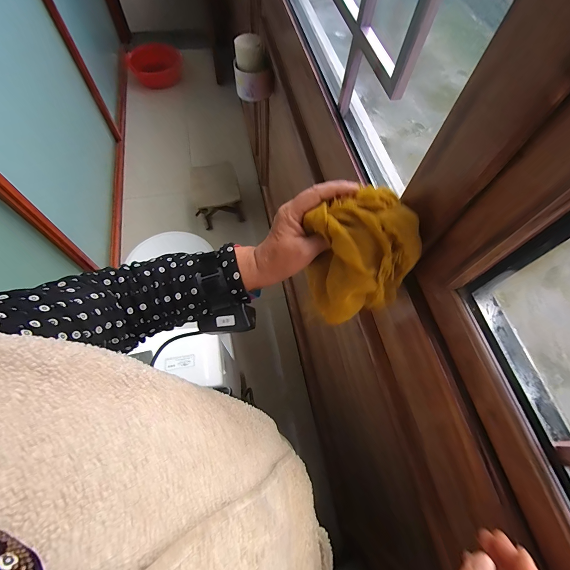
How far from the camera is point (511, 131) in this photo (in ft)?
0.707

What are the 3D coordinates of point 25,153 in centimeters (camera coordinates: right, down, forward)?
(-78.7, -39.7, 89.3)

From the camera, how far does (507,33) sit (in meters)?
0.208

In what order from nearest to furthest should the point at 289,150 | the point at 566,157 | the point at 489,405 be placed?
the point at 566,157
the point at 489,405
the point at 289,150

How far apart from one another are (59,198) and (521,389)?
1446 millimetres

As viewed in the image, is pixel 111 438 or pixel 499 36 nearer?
pixel 111 438

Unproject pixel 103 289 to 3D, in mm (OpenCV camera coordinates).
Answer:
(-197, 5, 319)

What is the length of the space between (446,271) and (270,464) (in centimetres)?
28.2

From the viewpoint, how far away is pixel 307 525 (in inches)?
12.20

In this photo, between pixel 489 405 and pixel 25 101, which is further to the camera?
pixel 25 101

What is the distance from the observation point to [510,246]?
257mm

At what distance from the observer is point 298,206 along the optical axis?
0.323 m

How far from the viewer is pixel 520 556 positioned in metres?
0.243

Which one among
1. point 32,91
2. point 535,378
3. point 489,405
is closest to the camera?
point 535,378

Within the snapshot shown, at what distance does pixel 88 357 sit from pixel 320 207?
246mm

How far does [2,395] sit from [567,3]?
1.277 feet

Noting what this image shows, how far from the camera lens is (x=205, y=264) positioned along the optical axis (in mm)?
356

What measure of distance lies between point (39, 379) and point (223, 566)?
0.509 ft

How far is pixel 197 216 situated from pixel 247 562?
157.8 cm

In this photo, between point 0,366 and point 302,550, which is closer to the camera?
point 0,366

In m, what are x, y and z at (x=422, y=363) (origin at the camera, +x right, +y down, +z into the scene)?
(0.191, 0.109, 0.411)

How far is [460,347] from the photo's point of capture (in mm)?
334

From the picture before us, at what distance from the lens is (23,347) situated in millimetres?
179
